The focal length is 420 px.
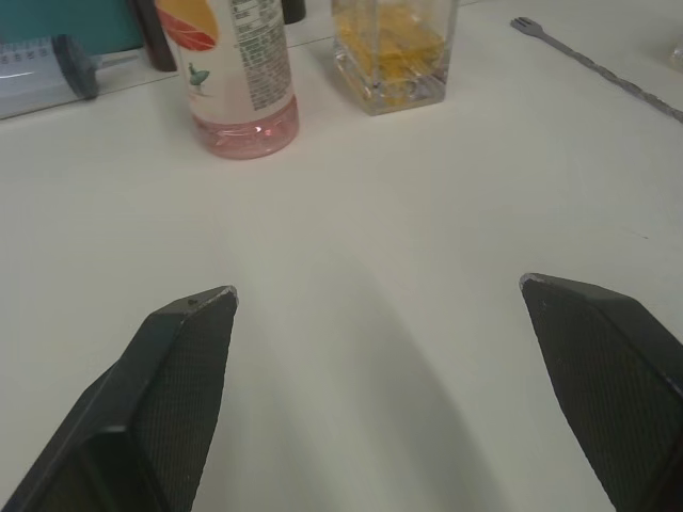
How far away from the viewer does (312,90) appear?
0.965ft

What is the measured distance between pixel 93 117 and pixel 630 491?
33.1 centimetres

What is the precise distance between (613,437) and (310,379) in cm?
10.2

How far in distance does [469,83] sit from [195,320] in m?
0.274

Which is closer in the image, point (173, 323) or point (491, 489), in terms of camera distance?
point (173, 323)

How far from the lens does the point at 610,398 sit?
2.72 inches

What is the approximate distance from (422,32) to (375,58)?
0.100 ft

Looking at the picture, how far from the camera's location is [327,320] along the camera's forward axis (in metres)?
0.170

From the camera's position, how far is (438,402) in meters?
0.146

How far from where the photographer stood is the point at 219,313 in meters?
0.091

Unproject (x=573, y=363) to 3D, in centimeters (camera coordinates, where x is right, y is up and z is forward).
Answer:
(4.4, -2.1, 8.1)

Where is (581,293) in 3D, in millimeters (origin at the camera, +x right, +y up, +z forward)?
(44, -7, 79)

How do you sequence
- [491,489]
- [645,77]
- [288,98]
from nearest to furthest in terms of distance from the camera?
[491,489] → [288,98] → [645,77]

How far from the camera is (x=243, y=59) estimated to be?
0.200m

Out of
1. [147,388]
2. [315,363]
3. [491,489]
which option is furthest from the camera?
[315,363]

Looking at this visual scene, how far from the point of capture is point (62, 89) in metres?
0.280

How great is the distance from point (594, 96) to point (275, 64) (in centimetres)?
20.5

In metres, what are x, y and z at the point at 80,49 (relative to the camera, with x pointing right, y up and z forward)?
(-0.178, 0.139, 0.283)

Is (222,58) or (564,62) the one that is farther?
(564,62)

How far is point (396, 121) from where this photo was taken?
0.869ft

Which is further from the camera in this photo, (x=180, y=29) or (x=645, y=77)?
(x=645, y=77)

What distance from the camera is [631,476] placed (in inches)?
2.56

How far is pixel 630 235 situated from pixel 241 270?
17.7 cm
